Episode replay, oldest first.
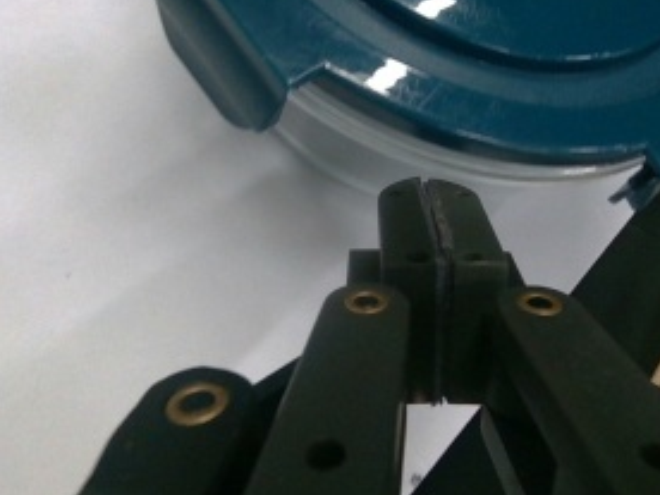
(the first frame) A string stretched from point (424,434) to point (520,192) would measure 8.2 centimetres.
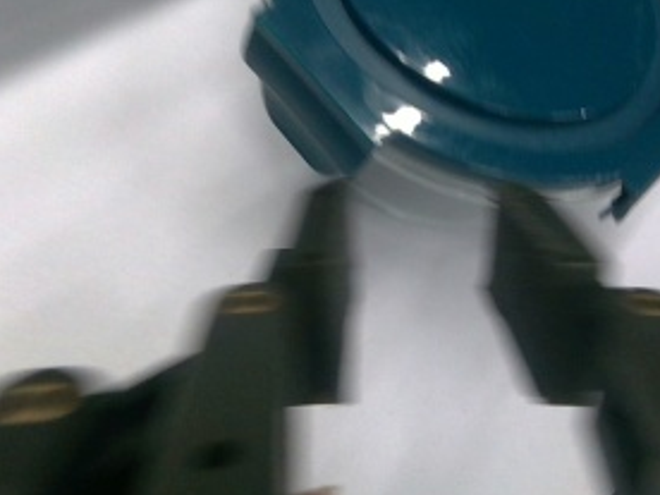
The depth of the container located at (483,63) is 13.7 centimetres.
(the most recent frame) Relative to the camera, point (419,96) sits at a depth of 13.3 centimetres.
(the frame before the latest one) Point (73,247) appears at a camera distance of 14.1 centimetres.
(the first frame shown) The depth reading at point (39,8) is 15.9 centimetres.
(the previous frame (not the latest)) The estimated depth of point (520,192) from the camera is 16.6 centimetres.
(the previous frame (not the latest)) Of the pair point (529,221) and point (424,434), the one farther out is point (529,221).
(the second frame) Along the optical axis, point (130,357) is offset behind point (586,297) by 8.7 centimetres.
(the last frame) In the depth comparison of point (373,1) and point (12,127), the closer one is point (373,1).
